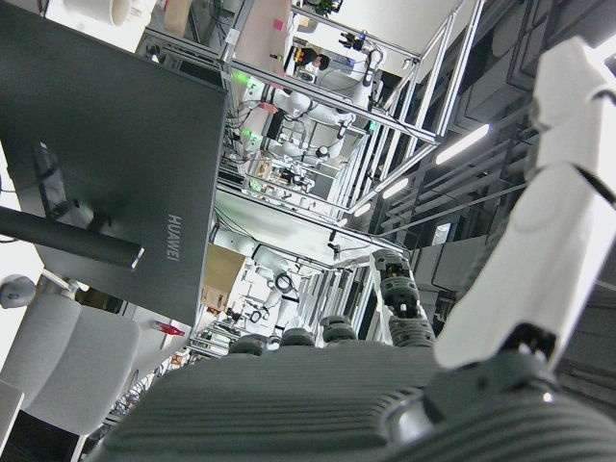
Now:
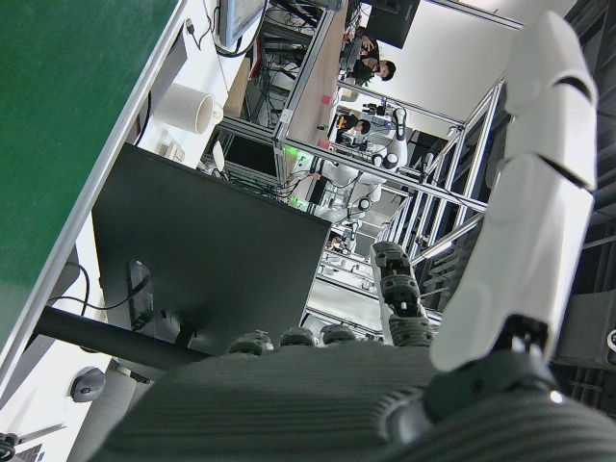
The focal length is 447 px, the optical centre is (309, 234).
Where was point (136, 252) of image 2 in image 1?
[40, 135]
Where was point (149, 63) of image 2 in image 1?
out of view
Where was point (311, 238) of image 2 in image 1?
[210, 107]
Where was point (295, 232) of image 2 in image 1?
[194, 101]
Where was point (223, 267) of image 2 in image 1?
[128, 145]
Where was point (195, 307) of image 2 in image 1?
[107, 193]
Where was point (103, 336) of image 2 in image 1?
[10, 219]
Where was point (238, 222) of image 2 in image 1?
[136, 93]
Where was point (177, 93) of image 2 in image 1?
out of view
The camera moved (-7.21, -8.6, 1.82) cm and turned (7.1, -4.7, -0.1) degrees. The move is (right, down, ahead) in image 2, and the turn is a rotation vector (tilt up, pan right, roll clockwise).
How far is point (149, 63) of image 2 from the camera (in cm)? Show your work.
Match in image 1: out of view, so can't triangulate
Depth by eye ≈ 27.2 cm
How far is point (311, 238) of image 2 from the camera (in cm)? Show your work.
Match in image 1: (210, 107)
Lens distortion: small
With the camera's turn undone = (210, 107) rotated by (-7.1, 4.7, 0.1) degrees = (250, 166)
Shift in y = 166 − 238 = -72 px
Pixels from centre = 166 − 234 = -68 px
Depth = (focal length × move down − pixels from centre × move ahead) / shift = (447 × (-8.6) − (-68) × 1.82) / (-72) = (-3844.2 − (-123.76)) / (-72) = -3720.44 / (-72) = 51.7 cm
